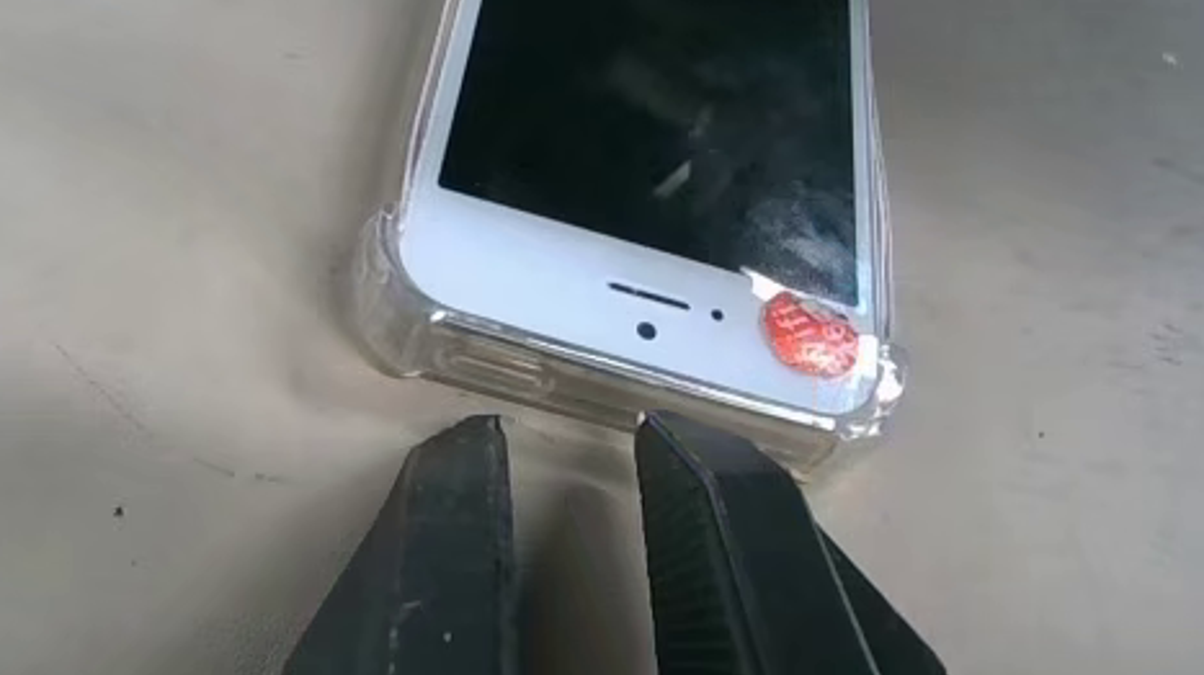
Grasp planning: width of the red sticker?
1.1 centimeters
